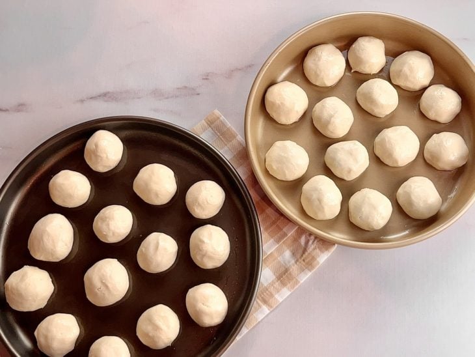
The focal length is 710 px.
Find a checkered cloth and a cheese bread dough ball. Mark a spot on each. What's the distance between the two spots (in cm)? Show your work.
Checkered cloth: pixel (275, 227), depth ≈ 81.6 cm
Cheese bread dough ball: pixel (28, 288), depth ≈ 75.0 cm
Gap across the image ≈ 27.1 cm
Depth gap = 81.6 - 75.0 = 6.6 cm
Straight-line distance = √(gap across the image² + depth gap²) = √(27.1² + 6.6²) = 27.9 cm
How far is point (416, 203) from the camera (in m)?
0.787
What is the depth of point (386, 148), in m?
0.800
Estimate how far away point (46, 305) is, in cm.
77.4
